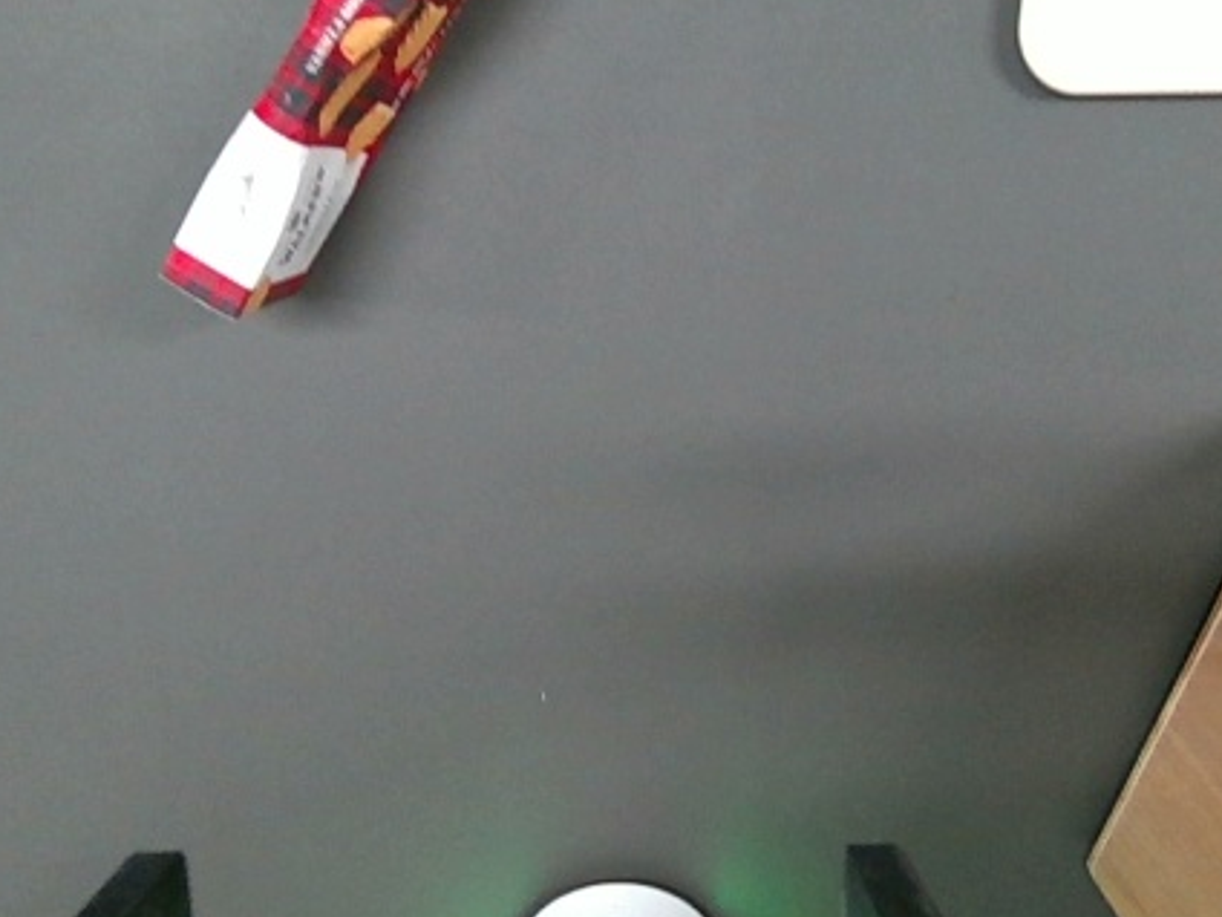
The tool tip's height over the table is 49.6 cm.
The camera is 63.3 cm above the table.
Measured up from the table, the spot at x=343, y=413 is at 0.0 cm.
